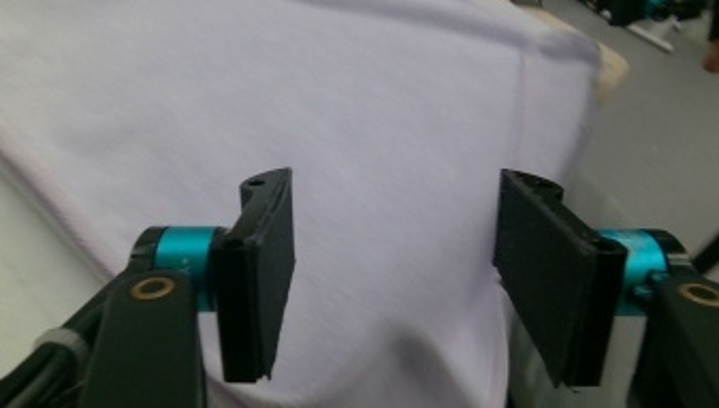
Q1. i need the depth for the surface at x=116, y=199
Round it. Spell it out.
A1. sixteen centimetres

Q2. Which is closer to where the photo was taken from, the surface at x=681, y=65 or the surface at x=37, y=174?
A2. the surface at x=37, y=174

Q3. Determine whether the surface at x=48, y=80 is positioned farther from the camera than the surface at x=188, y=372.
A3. yes

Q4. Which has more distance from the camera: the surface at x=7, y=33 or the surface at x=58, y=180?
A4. the surface at x=7, y=33

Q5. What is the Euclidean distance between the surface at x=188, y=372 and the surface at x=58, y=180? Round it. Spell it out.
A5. thirteen centimetres

